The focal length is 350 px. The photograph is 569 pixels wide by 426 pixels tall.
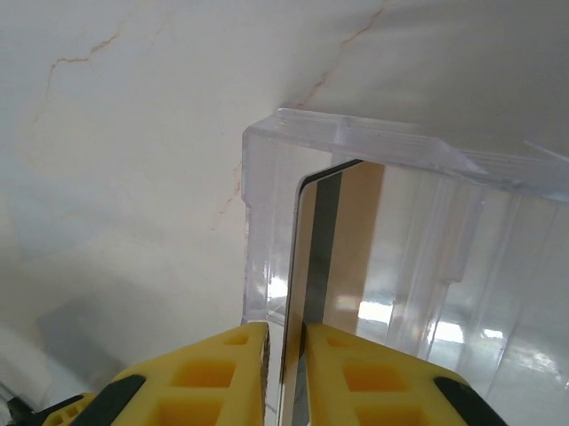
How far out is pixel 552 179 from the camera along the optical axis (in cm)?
10.7

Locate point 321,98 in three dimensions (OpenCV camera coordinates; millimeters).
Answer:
(15, -45, 138)

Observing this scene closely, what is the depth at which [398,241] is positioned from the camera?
0.138m

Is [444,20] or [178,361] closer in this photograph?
[178,361]

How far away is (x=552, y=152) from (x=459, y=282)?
0.054 m

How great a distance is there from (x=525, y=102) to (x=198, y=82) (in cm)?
13.3

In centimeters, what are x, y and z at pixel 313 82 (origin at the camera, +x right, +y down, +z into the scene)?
(1.2, -5.2, 13.8)

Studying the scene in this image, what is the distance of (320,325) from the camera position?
8.6 cm

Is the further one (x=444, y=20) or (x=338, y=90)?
(x=338, y=90)

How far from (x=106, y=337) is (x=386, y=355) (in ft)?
0.954

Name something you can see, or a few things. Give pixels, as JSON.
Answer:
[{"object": "card", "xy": [324, 232]}, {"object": "clear stand", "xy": [427, 222]}]

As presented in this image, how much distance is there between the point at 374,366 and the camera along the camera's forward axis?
0.232 feet

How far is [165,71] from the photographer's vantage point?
17.6 cm

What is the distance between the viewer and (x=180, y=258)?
0.211 metres

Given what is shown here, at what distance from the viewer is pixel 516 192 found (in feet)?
0.369

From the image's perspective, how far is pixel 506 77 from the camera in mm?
106

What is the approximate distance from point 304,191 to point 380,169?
0.203 feet

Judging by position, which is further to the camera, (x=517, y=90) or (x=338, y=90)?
(x=338, y=90)
